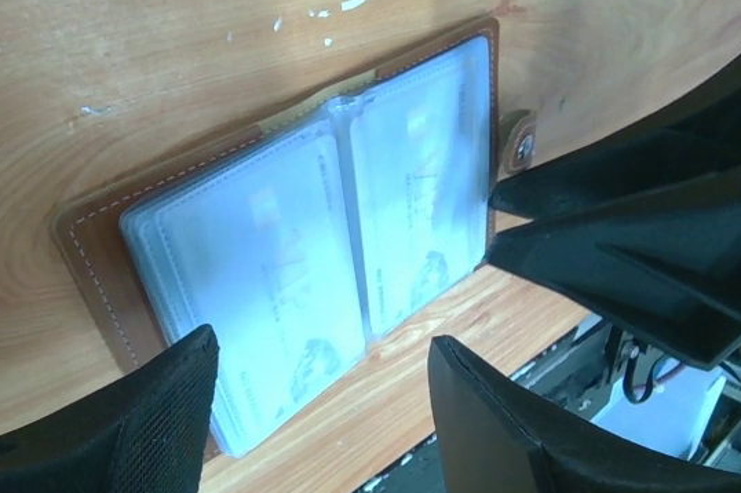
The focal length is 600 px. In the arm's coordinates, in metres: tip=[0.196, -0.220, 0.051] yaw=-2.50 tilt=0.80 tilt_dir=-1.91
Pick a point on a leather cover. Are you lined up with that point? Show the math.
Leather cover: pixel (94, 249)
Spot straight below the gripper: (252, 291)
Offset right in the image ≈ -0.039 m
Offset up in the image ≈ 0.020 m
Image right, in the arm's axes = (cos(yaw), sin(yaw)) = (cos(-2.50), sin(-2.50)) = (-0.801, -0.598)
Image up, in the arm's axes = (-sin(yaw), cos(yaw)) = (0.598, -0.801)
Move = offset right × image right + offset up × image up = -0.039 × (-0.801, -0.598) + 0.020 × (0.598, -0.801) = (0.043, 0.007) m
Target = tip + move = (0.196, -0.220) + (0.043, 0.007) = (0.239, -0.213) m
Length of the move = √(0.043² + 0.007²) = 0.044 m
Lined up (within 0.02 m)? 0.044 ≥ 0.02, so no
